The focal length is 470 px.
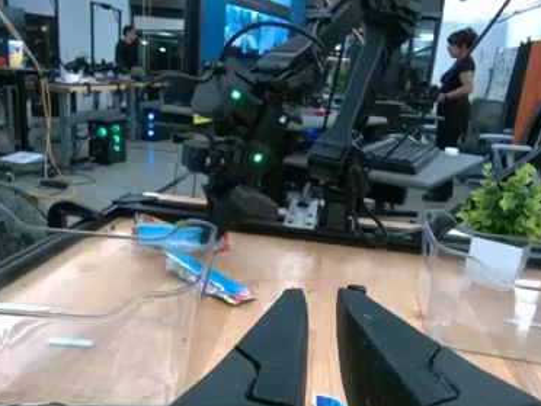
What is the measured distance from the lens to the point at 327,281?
24.76 inches

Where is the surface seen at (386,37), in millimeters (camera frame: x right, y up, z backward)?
(178, 255, -732)

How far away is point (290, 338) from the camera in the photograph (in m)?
0.077

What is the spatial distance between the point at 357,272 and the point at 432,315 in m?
0.175

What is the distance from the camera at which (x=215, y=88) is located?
1.854 ft

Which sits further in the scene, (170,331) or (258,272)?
(258,272)

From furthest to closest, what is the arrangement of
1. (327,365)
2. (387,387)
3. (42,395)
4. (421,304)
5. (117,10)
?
(117,10), (421,304), (327,365), (42,395), (387,387)

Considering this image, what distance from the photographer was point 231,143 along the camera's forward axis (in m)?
0.600

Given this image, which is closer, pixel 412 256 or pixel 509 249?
pixel 509 249

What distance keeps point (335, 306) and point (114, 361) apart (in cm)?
28.9

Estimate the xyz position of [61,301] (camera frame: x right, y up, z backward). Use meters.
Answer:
(-0.225, -0.107, -0.504)

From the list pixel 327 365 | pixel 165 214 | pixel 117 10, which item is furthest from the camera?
pixel 117 10

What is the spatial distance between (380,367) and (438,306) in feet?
1.508

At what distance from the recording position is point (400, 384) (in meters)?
0.065

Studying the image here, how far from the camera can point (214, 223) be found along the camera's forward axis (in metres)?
0.641

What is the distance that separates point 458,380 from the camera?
0.202ft

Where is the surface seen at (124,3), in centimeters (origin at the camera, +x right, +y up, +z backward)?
(-151.9, 206.8, -496.1)

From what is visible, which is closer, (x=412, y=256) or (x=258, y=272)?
(x=258, y=272)

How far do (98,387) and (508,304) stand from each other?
0.392 meters

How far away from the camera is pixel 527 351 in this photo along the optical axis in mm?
474

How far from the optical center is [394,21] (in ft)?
2.366

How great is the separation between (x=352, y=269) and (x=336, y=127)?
22.1 centimetres

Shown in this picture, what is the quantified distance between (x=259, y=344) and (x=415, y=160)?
44.59 inches
